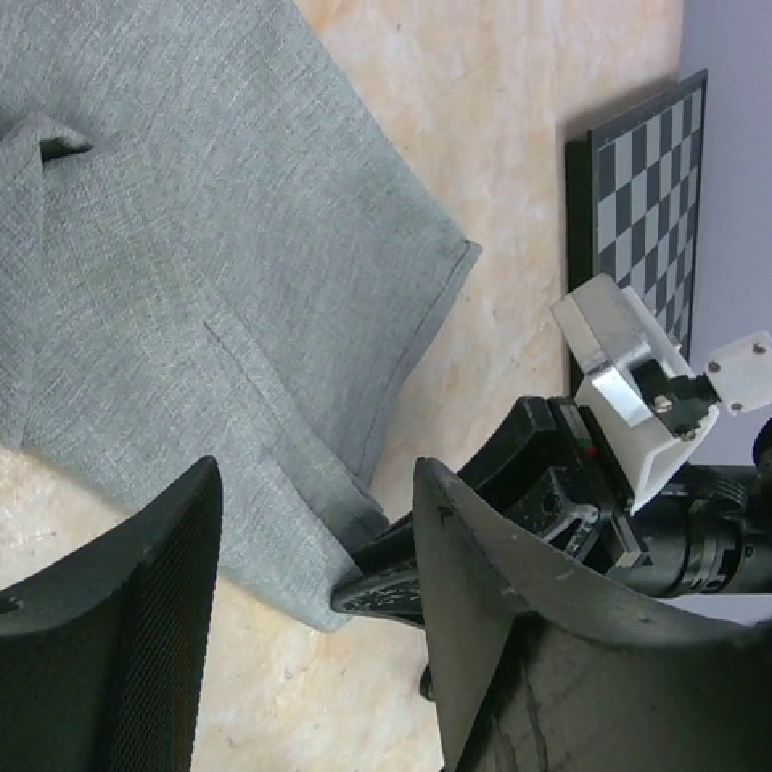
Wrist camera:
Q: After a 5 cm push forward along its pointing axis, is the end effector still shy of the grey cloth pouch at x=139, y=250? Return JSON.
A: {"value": true}
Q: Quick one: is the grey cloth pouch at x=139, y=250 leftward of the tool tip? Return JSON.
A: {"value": true}
